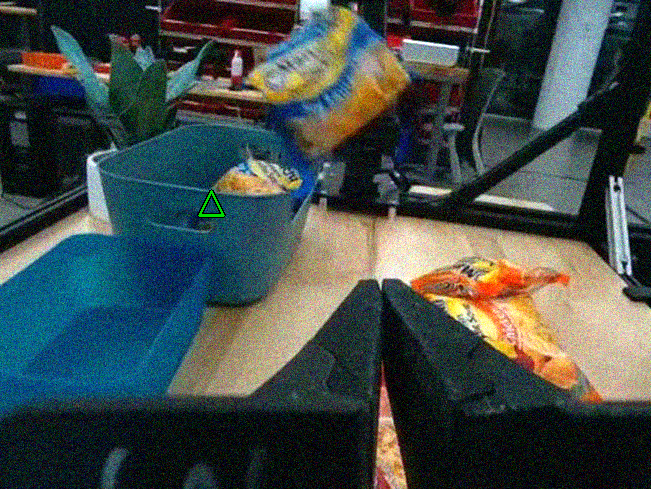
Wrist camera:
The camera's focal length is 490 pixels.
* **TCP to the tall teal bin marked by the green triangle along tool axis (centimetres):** 29.9
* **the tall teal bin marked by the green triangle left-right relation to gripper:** left
